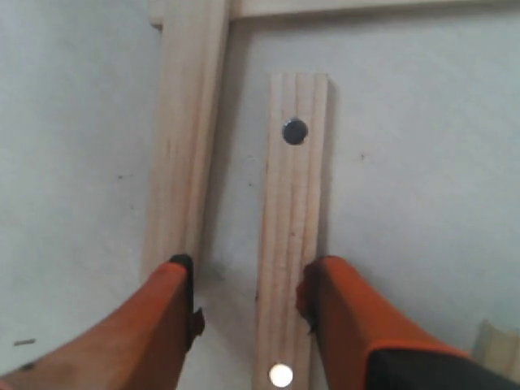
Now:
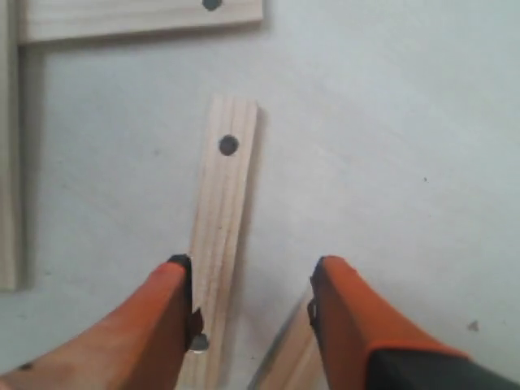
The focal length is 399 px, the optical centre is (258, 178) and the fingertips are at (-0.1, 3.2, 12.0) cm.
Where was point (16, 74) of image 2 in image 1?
[223, 51]
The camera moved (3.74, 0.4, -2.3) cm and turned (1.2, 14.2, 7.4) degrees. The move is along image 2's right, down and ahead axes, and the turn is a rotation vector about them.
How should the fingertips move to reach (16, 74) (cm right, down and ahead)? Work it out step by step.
Match in image 1: (223, 51)
Lens distortion: small
With the camera's turn undone = (223, 51) rotated by (-1.2, -14.2, -7.4) degrees = (103, 65)
Parallax in x = 103 - 16 = 87 px
Pixels from centre = 103 - 258 = -155 px
Depth = (focal length * move right - pixels from centre * move ahead) / parallax = (399 * 3.74 - (-155) * (-2.3)) / 87 = (1492.26 - 356.5) / 87 = 1135.76 / 87 = 13.1 cm
Right of the camera = (x - centre x) * depth / focal length = (16 - 258) * 13.1 / 399 = -7.9 cm
Down from the camera = (y - centre y) * depth / focal length = (74 - 178) * 13.1 / 399 = -3.4 cm
From the fingertips = (right, down, depth) - fingertips = (-7.9, -3.4, 13.1) - (-0.1, 3.2, 12.0) = (-7.8, -6.6, 1.1) cm
Between the fingers? no
